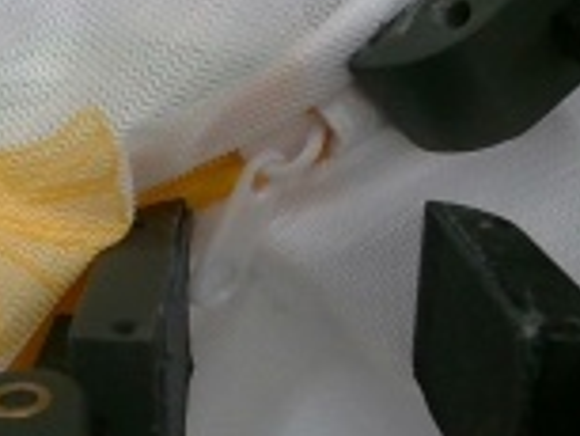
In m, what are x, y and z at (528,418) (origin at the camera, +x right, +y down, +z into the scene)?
(0.021, 0.018, 0.074)

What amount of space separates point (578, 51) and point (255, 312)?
56mm

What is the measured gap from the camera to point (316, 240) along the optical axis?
11.5cm

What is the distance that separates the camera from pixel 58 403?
0.221 ft

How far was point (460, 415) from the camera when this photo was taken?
0.087 m

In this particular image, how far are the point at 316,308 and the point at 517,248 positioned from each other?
0.039m

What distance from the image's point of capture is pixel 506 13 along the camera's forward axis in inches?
3.47

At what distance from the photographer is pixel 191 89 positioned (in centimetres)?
10.9

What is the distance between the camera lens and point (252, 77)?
109 millimetres

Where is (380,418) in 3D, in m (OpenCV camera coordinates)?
(0.014, 0.032, 0.129)

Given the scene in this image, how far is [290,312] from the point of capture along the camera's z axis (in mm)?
122

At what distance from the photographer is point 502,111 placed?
9.3 centimetres

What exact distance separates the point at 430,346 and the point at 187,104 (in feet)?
0.144

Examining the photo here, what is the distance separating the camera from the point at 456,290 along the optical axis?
3.56 inches

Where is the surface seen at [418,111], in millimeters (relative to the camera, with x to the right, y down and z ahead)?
(15, -12, 99)
